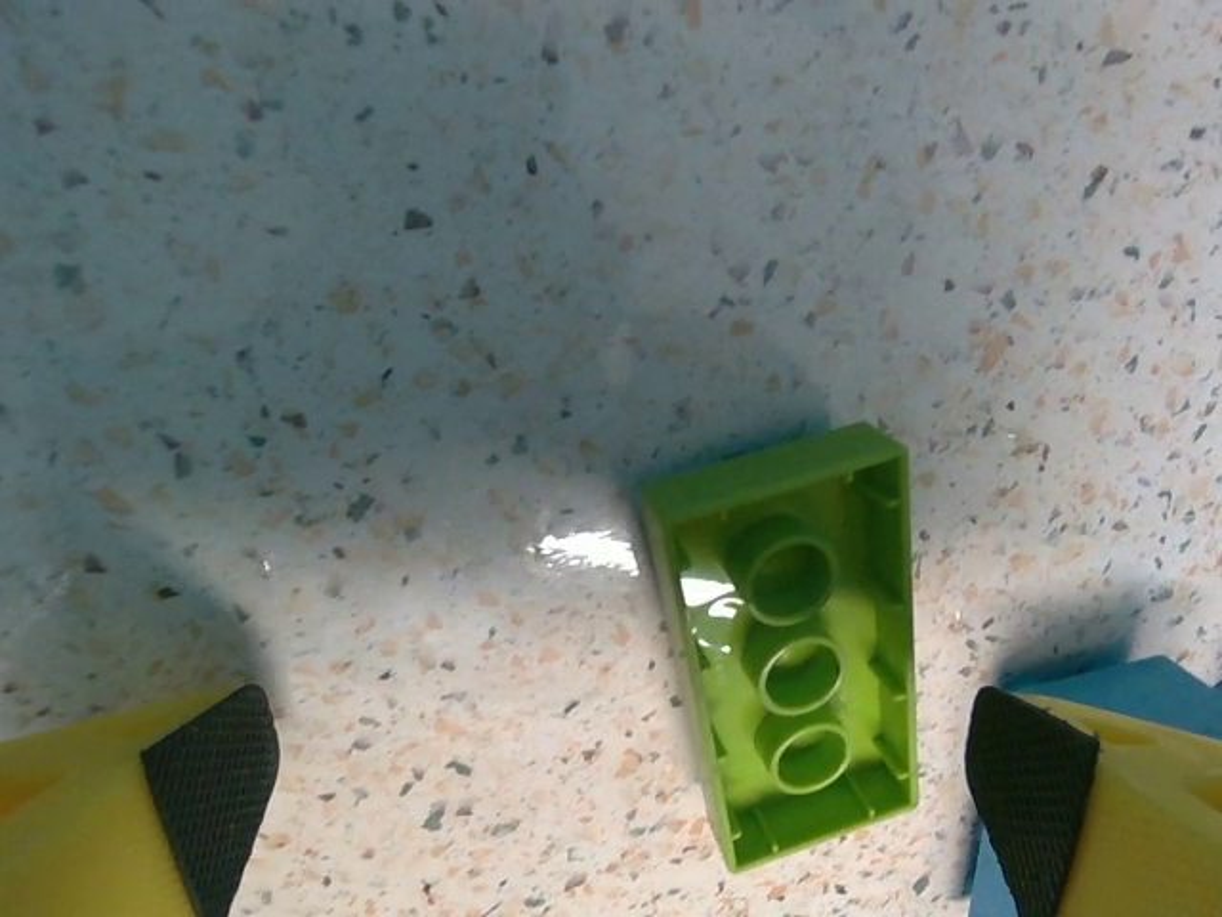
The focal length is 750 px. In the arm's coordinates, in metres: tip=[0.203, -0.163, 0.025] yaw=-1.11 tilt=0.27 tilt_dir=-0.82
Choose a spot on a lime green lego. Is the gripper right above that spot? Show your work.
Lime green lego: pixel (793, 640)
Spot straight below the gripper: (592, 653)
Gap right in the image ≈ 0.025 m
Gap up in the image ≈ 0.007 m
Image right, in the arm's axes = (cos(yaw), sin(yaw)) = (cos(-1.11), sin(-1.11)) = (0.445, -0.896)
Image up, in the arm's axes = (-sin(yaw), cos(yaw)) = (0.896, 0.445)
Move = gap right * image right + gap up * image up = 0.025 * (0.445, -0.896) + 0.007 * (0.896, 0.445) = (0.017, -0.019) m
Target = tip + move = (0.203, -0.163) + (0.017, -0.019) = (0.220, -0.182) m
Length of the move = sqrt(0.017^2 + (-0.019)^2) = 0.025 m
Lined up (within 0.02 m)? 0.025 >= 0.02, so no
